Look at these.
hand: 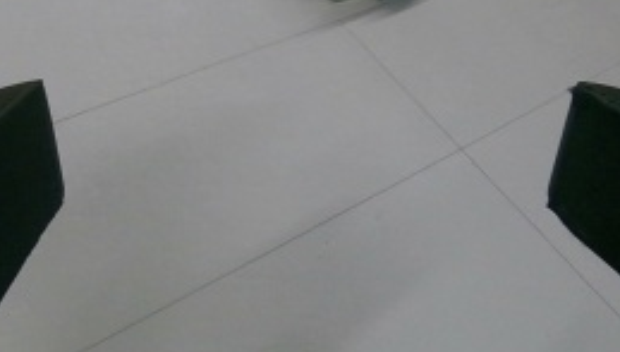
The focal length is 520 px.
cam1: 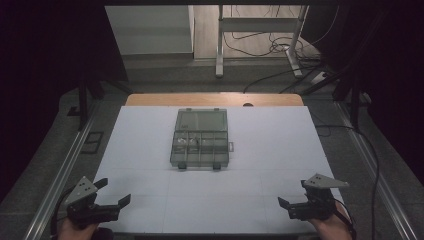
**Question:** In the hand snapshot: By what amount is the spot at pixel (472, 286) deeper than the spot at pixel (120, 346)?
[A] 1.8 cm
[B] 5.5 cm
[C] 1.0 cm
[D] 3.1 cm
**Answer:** D

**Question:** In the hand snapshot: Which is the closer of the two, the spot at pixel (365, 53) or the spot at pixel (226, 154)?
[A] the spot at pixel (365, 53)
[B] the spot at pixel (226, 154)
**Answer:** B

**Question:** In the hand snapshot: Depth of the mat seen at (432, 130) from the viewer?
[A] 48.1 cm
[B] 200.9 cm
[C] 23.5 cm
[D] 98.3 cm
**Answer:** C

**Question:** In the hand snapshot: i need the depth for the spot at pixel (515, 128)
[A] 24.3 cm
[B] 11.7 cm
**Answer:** A

